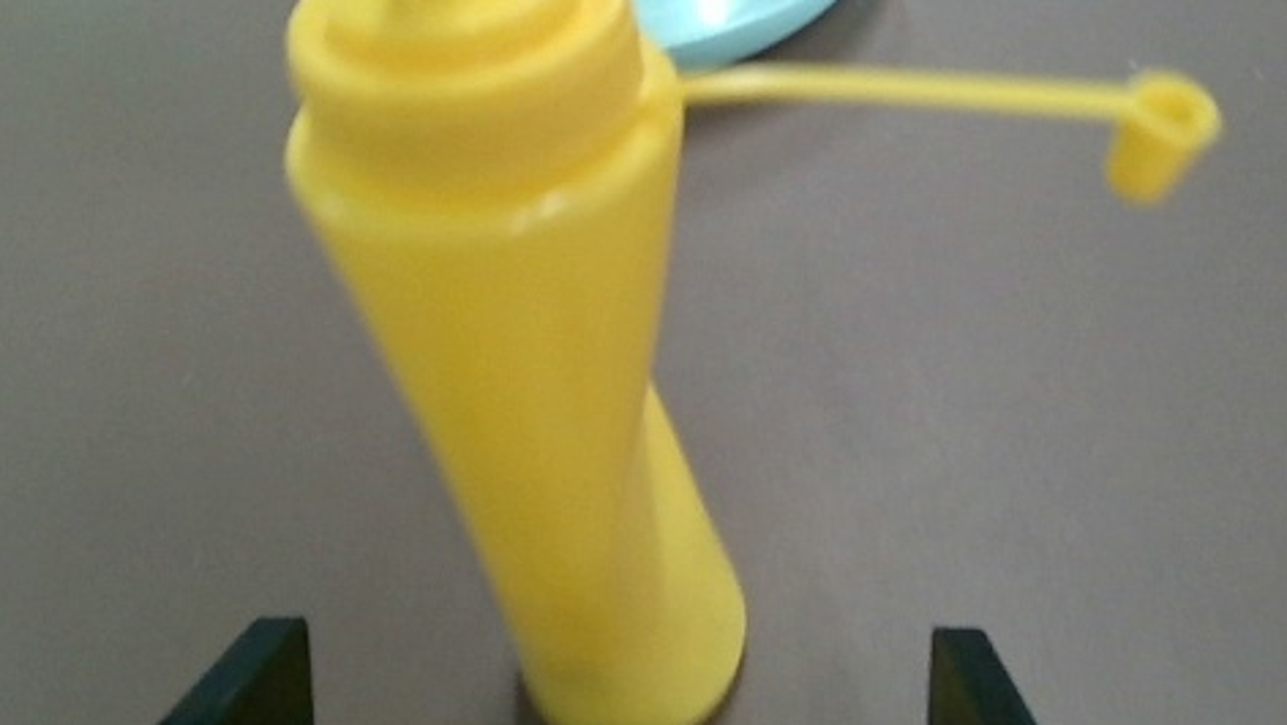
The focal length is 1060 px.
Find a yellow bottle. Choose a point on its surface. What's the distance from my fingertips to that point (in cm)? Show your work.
Where the fingertips would meet: pixel (629, 647), depth: about 16.4 cm
Yellow bottle: pixel (483, 148), depth: about 10.1 cm
Forward = object depth - fingertip depth = 10.1 - 16.4 = -6.3 cm
Right of the fingertips: about -1.0 cm
Down from the fingertips: about -7.1 cm
Distance = sqrt(forward^2 + right^2 + down^2) = sqrt((-6.3)^2 + (-1.0)^2 + (-7.1)^2) = 9.5 cm
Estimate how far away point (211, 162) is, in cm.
36.1
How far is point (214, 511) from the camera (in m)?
0.253
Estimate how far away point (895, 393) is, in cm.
25.2
